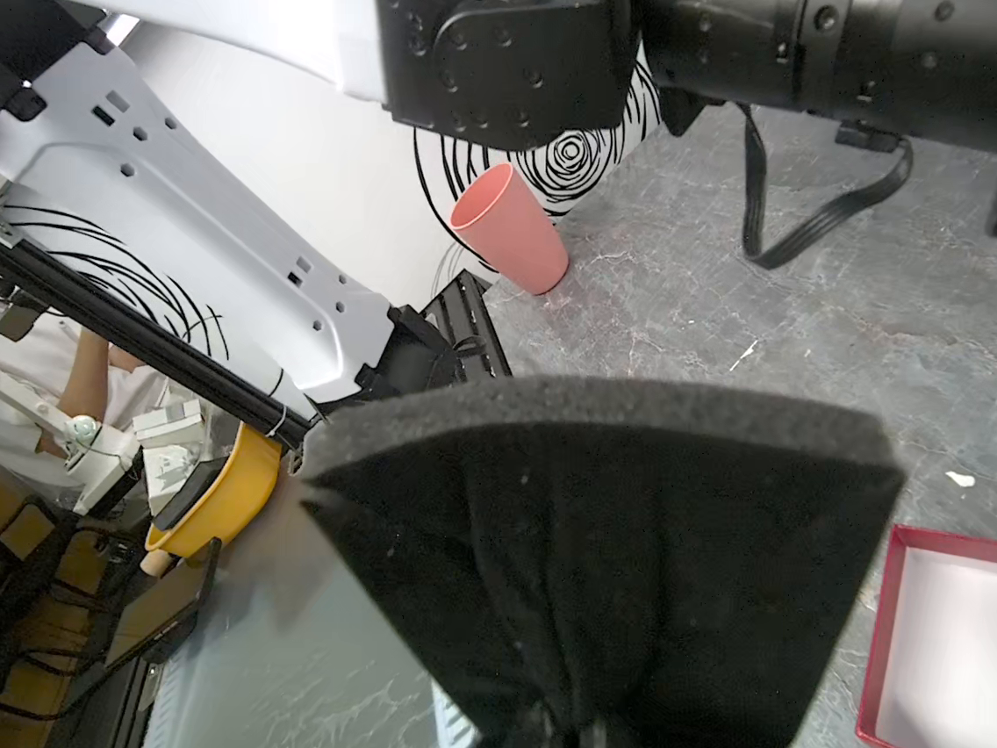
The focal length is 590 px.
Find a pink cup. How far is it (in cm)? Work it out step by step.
Pixel: (501, 221)
Edges: (470, 185), (562, 277)
Size in pixels = √((562 − 470)² + (277 − 185)²) = 130 px
Real size ≈ 11.9 cm
Depth = focal length × real size / size in pixels = 590 × 11.9 / 130 = 54.0 cm
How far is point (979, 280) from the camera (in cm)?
31.7
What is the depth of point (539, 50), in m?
0.165
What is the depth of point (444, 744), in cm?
36.2
